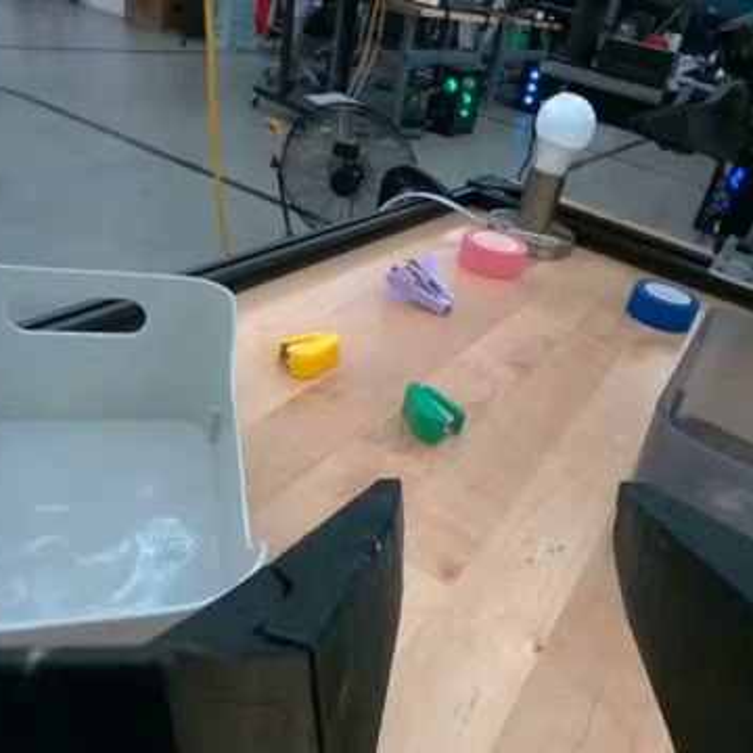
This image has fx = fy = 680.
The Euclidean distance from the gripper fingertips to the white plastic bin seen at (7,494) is 0.265 metres.
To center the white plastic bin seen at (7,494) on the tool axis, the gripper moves 0.197 metres to the left and 0.087 metres down.
